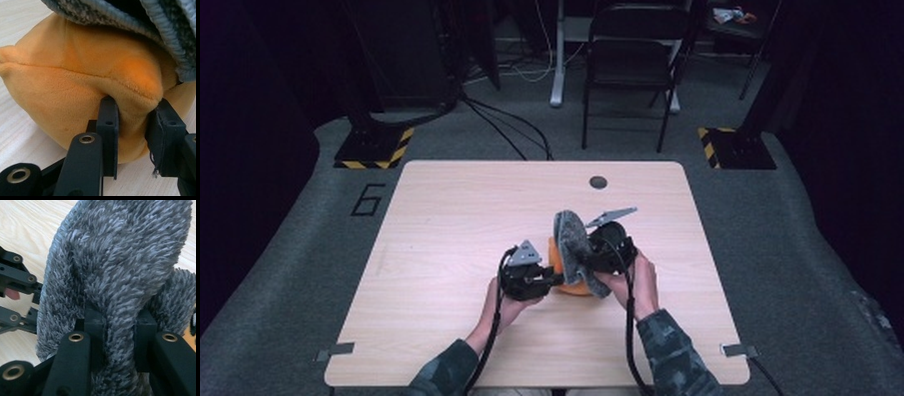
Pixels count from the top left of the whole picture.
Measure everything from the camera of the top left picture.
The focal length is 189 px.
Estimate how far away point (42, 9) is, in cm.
30.3
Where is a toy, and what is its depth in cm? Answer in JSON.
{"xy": [75, 79], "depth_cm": 9.5}
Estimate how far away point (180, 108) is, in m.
0.126
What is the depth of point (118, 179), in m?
0.152
